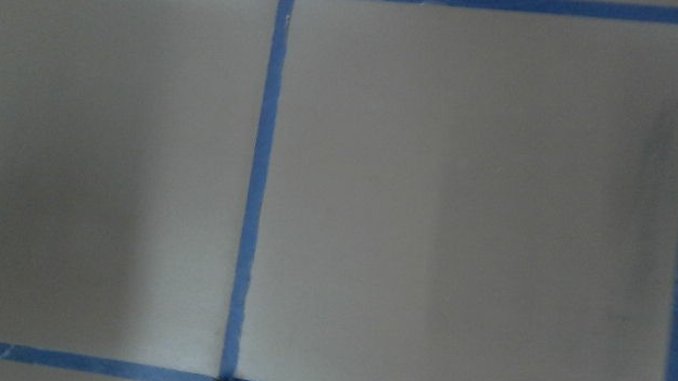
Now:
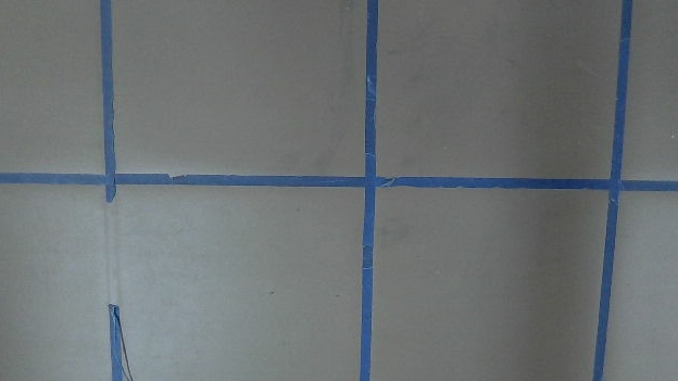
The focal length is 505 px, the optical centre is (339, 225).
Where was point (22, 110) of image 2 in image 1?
[113, 259]
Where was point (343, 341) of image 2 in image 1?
out of view
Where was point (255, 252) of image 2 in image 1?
out of view
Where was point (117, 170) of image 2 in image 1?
[240, 373]
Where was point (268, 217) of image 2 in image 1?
out of view
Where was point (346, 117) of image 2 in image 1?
[635, 333]
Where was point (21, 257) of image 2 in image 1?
out of view
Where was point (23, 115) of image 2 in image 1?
[113, 268]
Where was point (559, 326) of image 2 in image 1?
out of view
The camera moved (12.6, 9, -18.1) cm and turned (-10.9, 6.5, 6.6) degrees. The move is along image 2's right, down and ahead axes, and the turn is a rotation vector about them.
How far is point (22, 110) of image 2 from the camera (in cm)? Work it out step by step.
Match in image 1: (113, 259)
Lens distortion: small
With the camera's turn undone = (113, 259) rotated by (10.9, -6.5, -6.6) degrees = (40, 193)
Parallax in y = 193 − 110 = 83 px
Pixels from centre = 193 − 225 = -32 px
Depth = (focal length × move down − pixels from centre × move ahead) ÷ parallax = (505 × 9 − (-32) × (-18.1)) ÷ 83 = (4545 − 579.2) ÷ 83 = 3965.8 ÷ 83 = 47.8 cm
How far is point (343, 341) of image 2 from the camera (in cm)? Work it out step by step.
Match in image 1: out of view, so can't triangulate
Estimated depth ≈ 50.6 cm
